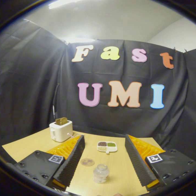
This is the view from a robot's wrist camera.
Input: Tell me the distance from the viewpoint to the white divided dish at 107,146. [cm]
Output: about 56.5 cm
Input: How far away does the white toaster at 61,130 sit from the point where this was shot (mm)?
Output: about 593 mm
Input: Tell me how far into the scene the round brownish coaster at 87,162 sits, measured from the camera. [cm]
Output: about 38.5 cm
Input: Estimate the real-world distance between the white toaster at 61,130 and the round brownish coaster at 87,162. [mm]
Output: about 331 mm
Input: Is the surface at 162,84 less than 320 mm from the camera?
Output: nope
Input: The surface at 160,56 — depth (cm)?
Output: about 80.4 cm
